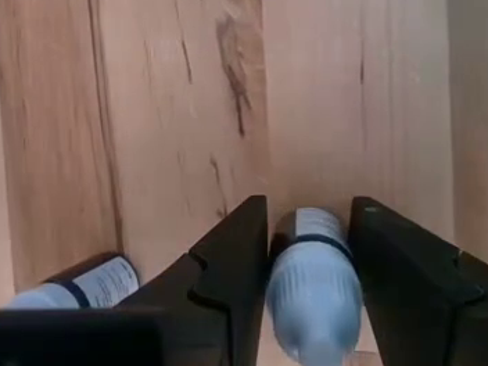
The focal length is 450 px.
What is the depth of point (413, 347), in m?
0.07
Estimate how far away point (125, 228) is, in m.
0.13
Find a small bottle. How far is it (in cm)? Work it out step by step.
Pixel: (312, 295)
Edge pixels: (266, 291), (361, 291)
Apparent span = 361 - 266 = 95 px
Real span ≈ 1.7 cm
Distance = focal length · real span / apparent span = 450 · 1.7 / 95 = 8.1 cm
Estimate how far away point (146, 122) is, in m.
0.12
